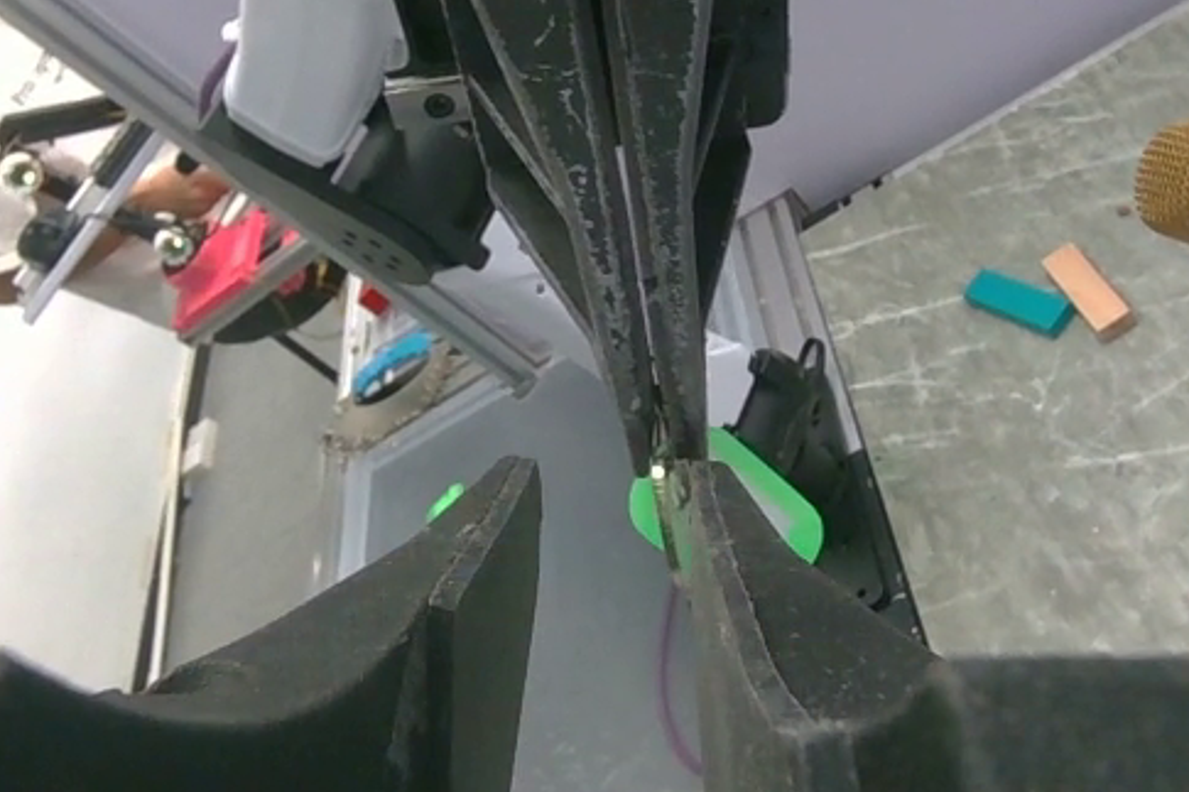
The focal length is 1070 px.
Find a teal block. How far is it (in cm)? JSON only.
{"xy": [1033, 305], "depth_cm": 71.8}
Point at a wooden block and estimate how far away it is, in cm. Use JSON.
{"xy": [1097, 305], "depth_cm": 68.5}
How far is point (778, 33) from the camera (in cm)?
20.1
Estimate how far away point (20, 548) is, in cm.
256.6
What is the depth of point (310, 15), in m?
0.383
